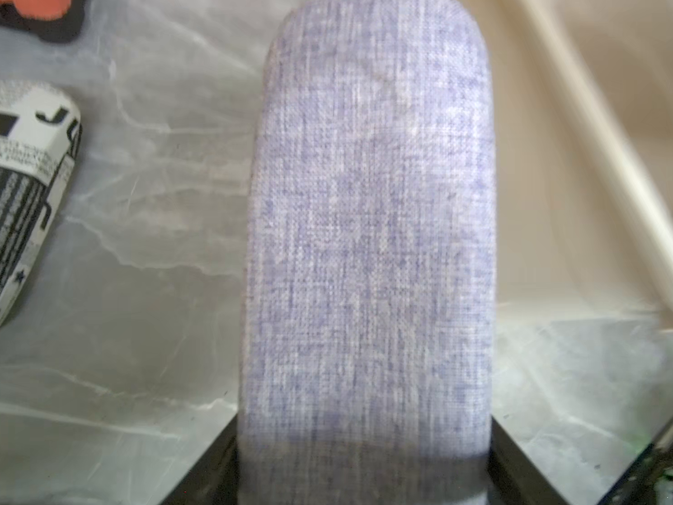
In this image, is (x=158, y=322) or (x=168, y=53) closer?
(x=158, y=322)

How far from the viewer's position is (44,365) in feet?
0.634

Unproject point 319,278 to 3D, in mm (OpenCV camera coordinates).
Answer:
(-3, 5, 67)

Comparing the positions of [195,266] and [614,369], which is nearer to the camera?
[195,266]

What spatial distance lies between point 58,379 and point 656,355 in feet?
1.921

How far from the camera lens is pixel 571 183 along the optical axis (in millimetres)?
149

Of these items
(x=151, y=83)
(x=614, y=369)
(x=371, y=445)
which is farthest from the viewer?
(x=614, y=369)

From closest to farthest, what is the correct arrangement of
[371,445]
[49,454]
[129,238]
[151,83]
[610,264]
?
[371,445]
[610,264]
[49,454]
[129,238]
[151,83]

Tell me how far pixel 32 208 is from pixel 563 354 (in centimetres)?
45.1

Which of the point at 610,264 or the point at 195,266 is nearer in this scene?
the point at 610,264

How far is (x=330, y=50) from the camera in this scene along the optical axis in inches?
2.79

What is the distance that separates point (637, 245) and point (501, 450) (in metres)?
0.117

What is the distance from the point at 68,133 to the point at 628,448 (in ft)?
1.802

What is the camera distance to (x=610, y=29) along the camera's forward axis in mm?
265

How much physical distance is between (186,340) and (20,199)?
0.382ft

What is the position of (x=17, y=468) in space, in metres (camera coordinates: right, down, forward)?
(-0.168, 0.107, 0.178)

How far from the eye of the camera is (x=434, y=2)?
0.224 ft

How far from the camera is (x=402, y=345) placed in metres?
0.063

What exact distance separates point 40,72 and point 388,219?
31.2 centimetres

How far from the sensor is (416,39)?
67mm

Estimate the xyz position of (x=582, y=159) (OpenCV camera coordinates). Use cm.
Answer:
(12.3, -4.4, 14.1)

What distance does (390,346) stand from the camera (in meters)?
0.064

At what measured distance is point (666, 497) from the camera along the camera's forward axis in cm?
27.6
